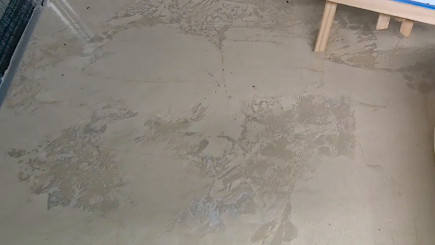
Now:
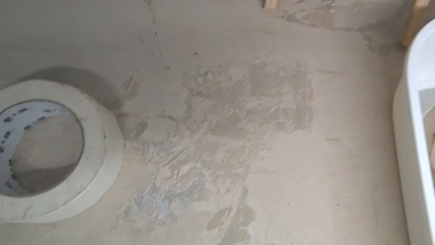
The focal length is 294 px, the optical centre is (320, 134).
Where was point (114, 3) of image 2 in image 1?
[194, 47]
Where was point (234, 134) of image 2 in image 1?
[282, 155]
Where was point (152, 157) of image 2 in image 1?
[210, 170]
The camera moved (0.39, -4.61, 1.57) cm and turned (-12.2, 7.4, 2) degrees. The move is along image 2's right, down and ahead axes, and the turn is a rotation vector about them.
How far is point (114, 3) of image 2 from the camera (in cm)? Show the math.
In image 1: (194, 47)
Lens distortion: small, but non-square pixels can throw off triangulation
Depth by eye: about 32.6 cm
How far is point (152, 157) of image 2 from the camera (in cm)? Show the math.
In image 1: (210, 170)
Lens distortion: small
With the camera's turn undone = (210, 170) rotated by (12.2, -7.4, -2) degrees = (165, 112)
Shift in y = 112 - 157 = -45 px
Pixels from centre = 112 - 134 = -22 px
Depth = (focal length * move down - pixels from centre * move ahead) / shift = (294 * (-4.61) - (-22) * 1.57) / (-45) = (-1355.34 - (-34.54)) / (-45) = -1320.8 / (-45) = 29.4 cm
